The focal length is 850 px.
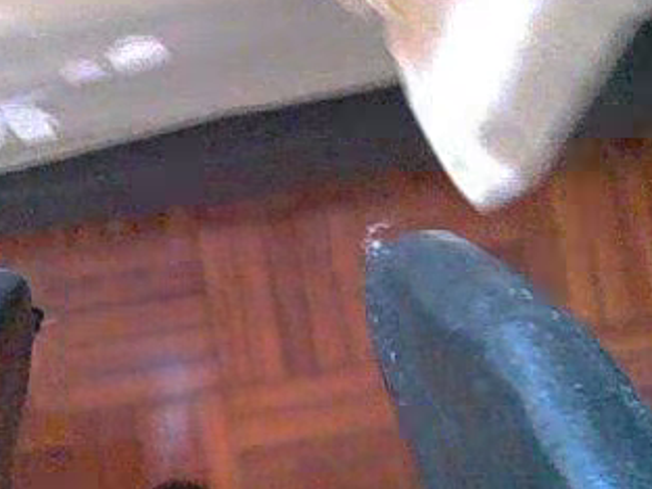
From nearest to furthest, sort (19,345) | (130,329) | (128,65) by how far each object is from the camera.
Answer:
(19,345) < (128,65) < (130,329)

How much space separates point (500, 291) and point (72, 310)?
2.044 feet

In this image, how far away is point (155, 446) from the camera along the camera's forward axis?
0.676 meters

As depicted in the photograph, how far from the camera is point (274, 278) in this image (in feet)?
2.222

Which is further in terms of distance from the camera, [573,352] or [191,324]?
[191,324]

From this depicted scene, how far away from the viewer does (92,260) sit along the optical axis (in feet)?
2.166

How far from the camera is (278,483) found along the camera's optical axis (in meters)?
0.687

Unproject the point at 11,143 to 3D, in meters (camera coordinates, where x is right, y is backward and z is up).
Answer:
(-0.137, -0.348, 0.044)

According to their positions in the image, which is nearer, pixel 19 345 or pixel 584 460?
pixel 584 460

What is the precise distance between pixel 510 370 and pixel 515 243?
2.151 ft

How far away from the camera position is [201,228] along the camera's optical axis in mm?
669

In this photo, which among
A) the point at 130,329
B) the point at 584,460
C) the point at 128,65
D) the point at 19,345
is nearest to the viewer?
the point at 584,460

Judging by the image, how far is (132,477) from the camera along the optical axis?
0.676 meters

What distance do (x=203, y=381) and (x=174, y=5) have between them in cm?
44.6

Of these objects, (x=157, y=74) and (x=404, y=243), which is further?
(x=157, y=74)

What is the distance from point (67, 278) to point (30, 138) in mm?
330

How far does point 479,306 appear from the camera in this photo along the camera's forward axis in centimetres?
8.1

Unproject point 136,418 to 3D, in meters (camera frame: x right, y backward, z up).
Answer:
(-0.156, -0.673, -0.144)

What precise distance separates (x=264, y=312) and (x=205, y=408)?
3.63 inches

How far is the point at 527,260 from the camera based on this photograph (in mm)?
716

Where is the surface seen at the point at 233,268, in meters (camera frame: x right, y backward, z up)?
(-0.077, -0.673, -0.020)

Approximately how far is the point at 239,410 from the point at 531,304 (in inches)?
24.51

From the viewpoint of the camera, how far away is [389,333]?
3.99 inches
